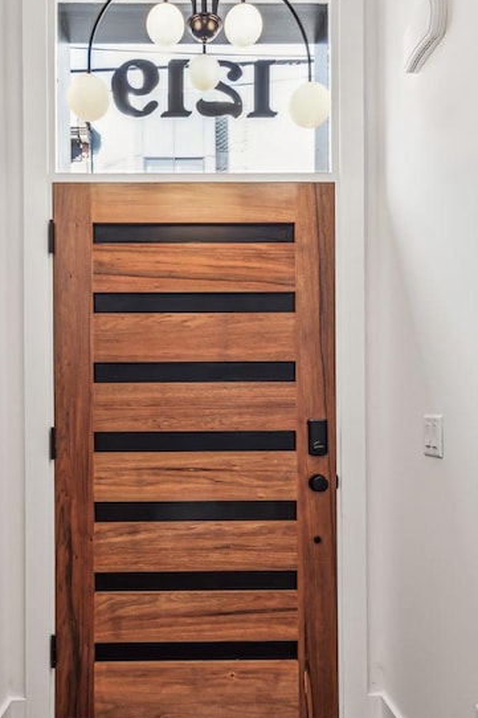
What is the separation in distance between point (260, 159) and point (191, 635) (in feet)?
6.13

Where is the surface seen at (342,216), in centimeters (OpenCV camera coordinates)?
(39, -54, 323)

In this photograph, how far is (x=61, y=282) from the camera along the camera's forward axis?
315 centimetres

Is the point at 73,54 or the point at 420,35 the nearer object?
the point at 420,35

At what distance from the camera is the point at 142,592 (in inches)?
122

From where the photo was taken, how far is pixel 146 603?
3.11 m

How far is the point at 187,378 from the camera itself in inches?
125

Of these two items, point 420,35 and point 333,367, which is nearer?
point 420,35

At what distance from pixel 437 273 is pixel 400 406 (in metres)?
0.58

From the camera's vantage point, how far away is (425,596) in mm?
2589

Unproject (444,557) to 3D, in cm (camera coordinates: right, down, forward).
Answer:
(59, 58, 241)

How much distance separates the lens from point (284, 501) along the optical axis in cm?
318

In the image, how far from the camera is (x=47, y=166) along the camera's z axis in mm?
3168

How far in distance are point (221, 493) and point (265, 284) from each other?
0.82 meters

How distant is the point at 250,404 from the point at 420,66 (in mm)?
1312

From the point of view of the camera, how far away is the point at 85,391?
3.14 metres

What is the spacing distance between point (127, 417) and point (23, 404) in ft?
1.32

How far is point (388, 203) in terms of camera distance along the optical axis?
3.14 m

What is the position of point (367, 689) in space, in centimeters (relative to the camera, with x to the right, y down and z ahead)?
(49, 126, 312)

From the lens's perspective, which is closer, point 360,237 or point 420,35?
point 420,35

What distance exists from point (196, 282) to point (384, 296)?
716 millimetres
